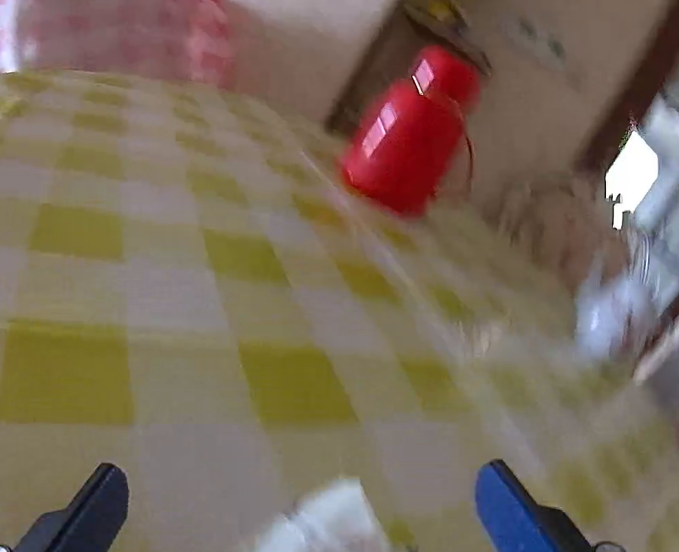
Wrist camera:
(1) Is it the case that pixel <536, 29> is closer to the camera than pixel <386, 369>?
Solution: no
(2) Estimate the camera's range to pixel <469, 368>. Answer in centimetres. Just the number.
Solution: 32.5
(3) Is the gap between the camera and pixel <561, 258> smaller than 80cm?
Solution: no
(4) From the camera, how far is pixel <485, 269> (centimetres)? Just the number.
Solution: 60.2
